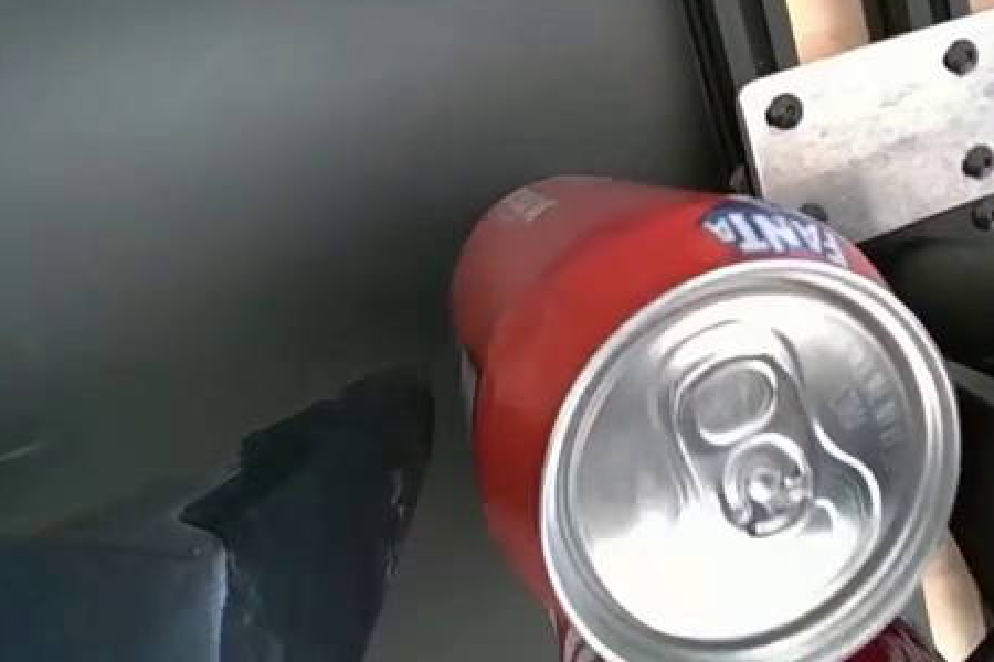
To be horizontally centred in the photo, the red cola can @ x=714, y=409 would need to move left.
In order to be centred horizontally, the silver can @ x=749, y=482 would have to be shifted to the left.
